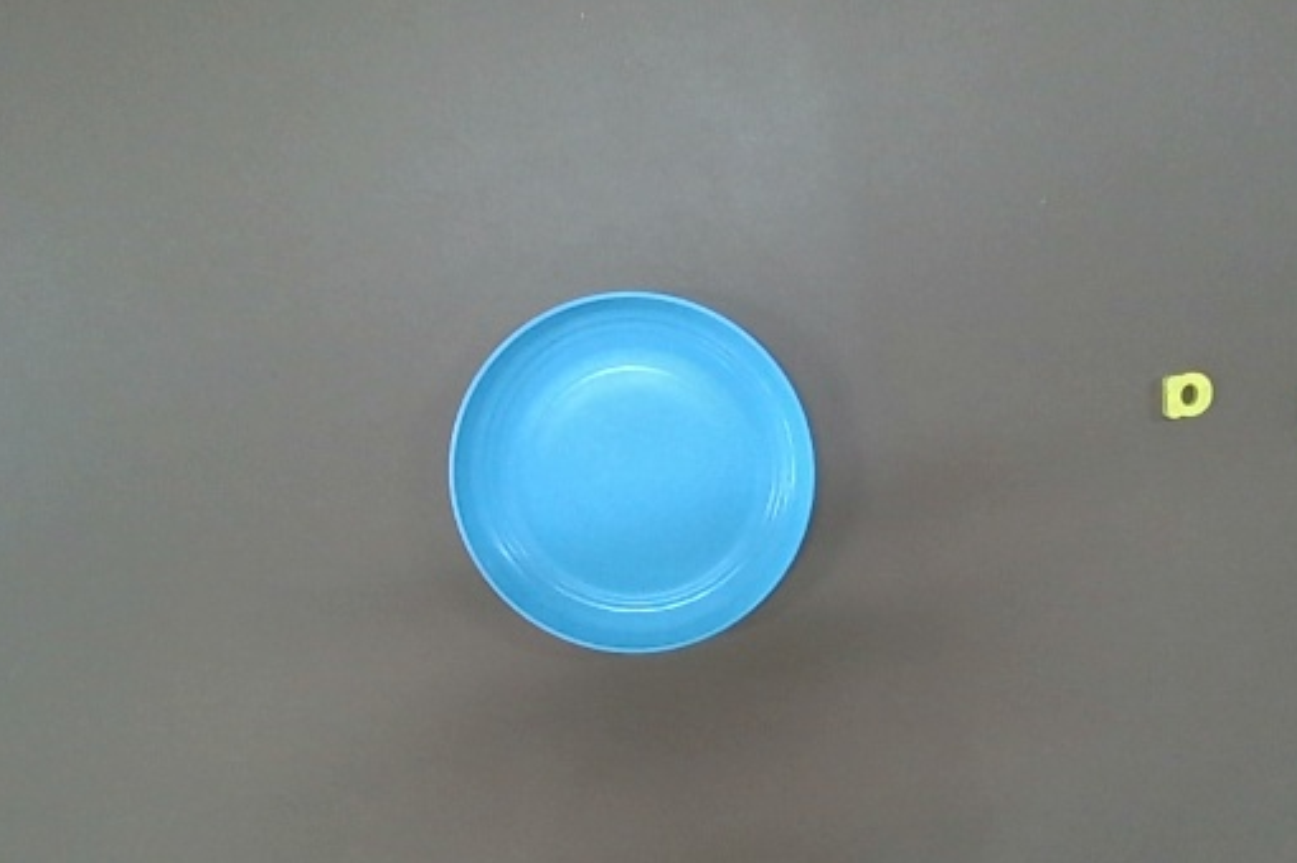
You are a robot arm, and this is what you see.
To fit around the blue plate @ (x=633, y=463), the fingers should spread 20 centimetres.
